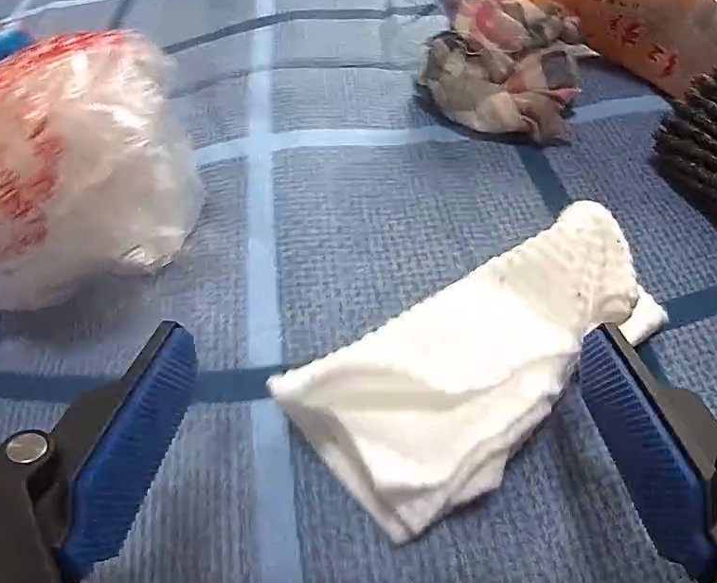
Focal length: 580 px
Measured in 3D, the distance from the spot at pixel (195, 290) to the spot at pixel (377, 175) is 79 millimetres.
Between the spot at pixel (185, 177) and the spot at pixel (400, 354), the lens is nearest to the spot at pixel (400, 354).
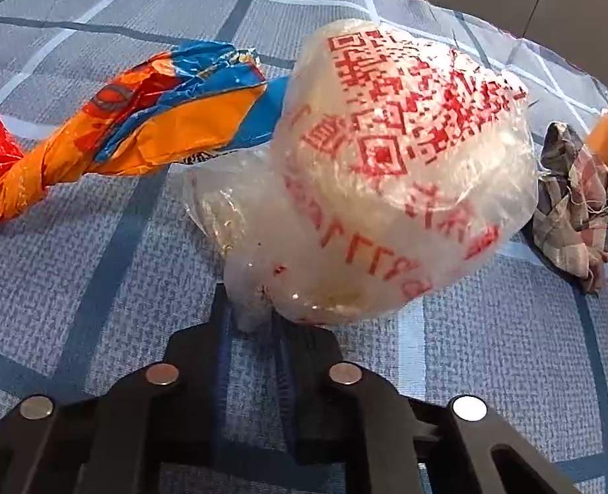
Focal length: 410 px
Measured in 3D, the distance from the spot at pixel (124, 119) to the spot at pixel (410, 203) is 85 millimetres.
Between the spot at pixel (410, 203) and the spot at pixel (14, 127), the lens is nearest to the spot at pixel (410, 203).
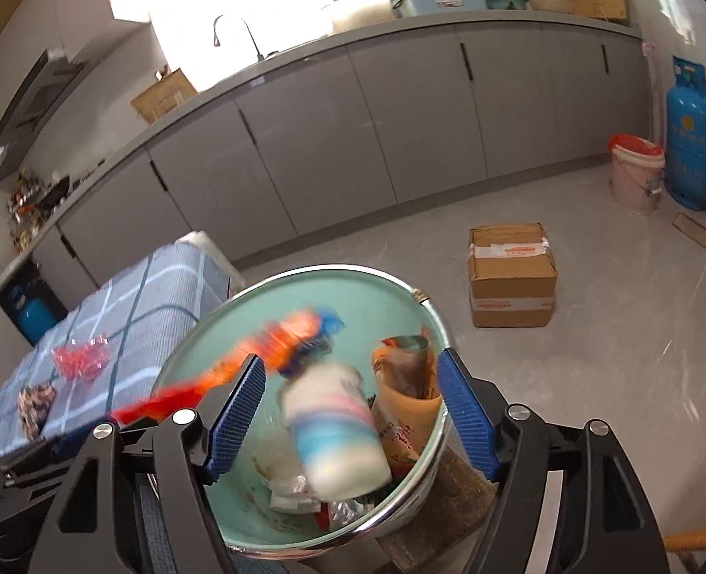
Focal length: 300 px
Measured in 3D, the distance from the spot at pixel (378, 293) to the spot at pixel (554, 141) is 1361 millimetres.
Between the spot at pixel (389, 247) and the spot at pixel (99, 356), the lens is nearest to the spot at pixel (99, 356).
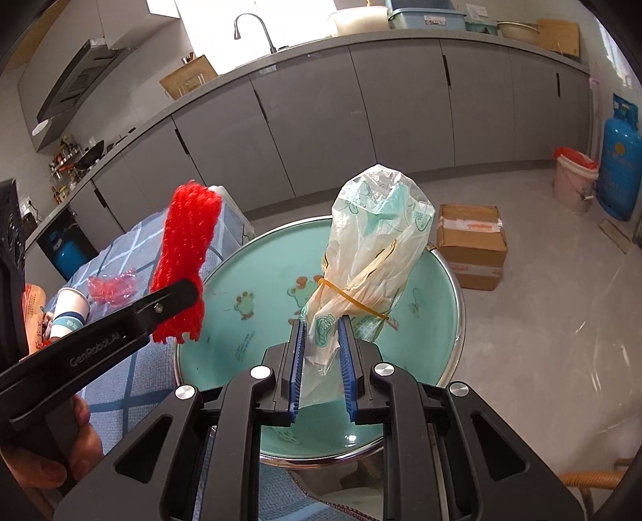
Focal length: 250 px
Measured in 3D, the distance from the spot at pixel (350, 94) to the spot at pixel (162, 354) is 1089 millimetres.
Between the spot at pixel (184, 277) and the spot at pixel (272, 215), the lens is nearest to the spot at pixel (184, 277).
